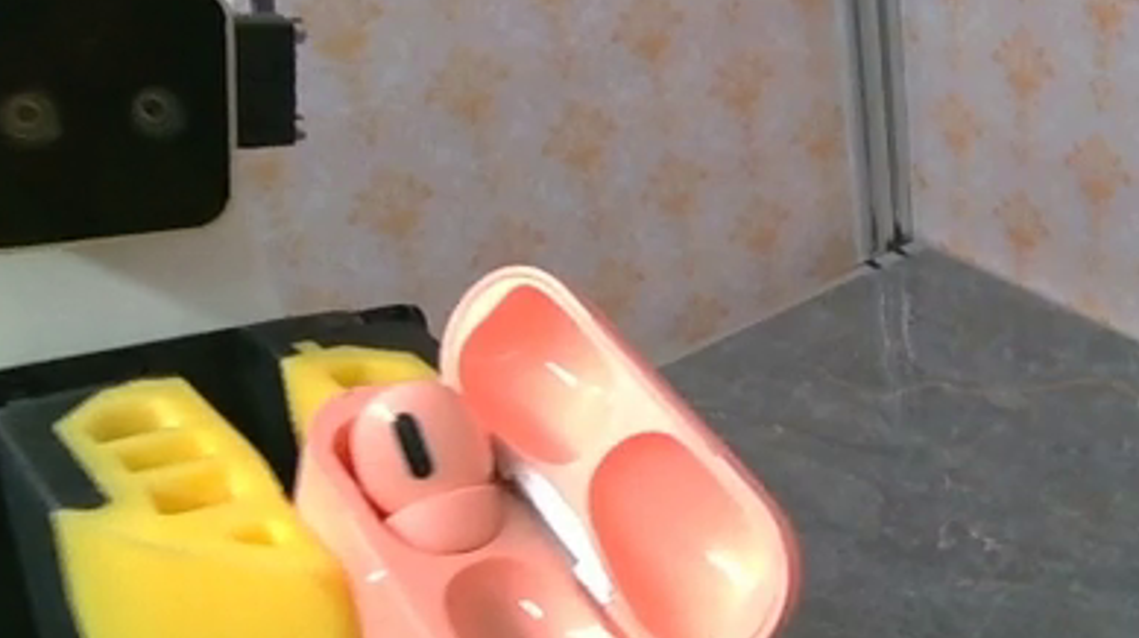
Operator: If you nudge a selection box from the coral earbud located at (x=420, y=460) to the hollow lid located at (x=610, y=455) on this image using arrow keys, do you press right or left?
Robot: right
Operator: A vertical partition drawn in the image halfway between the coral earbud located at (x=420, y=460) and the hollow lid located at (x=610, y=455) splits the picture in two. Which part holds the coral earbud located at (x=420, y=460): left or right?
Robot: left
